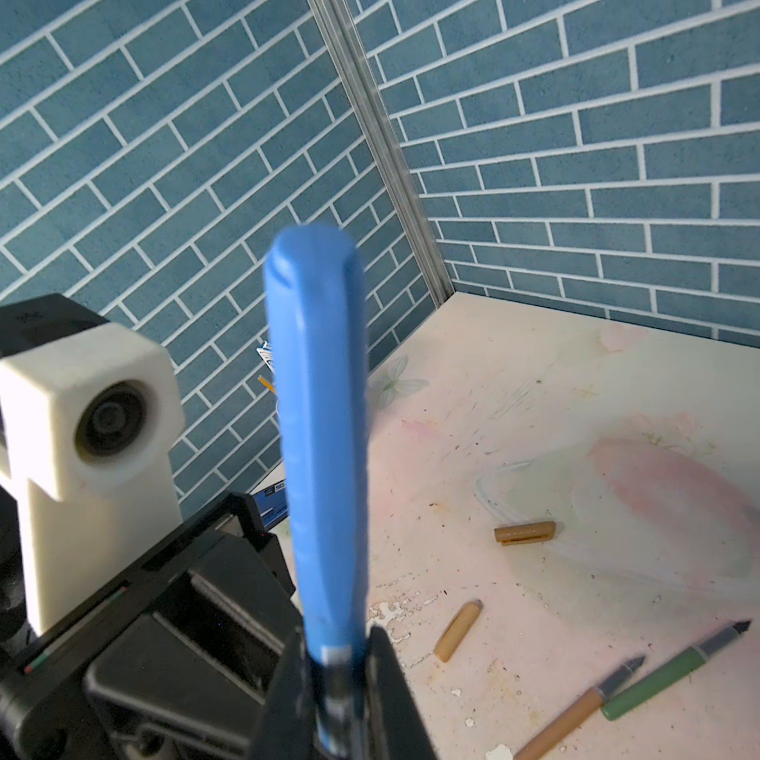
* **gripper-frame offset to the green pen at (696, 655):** 269 mm to the right / 210 mm down / 145 mm forward
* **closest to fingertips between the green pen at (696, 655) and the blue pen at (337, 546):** The blue pen
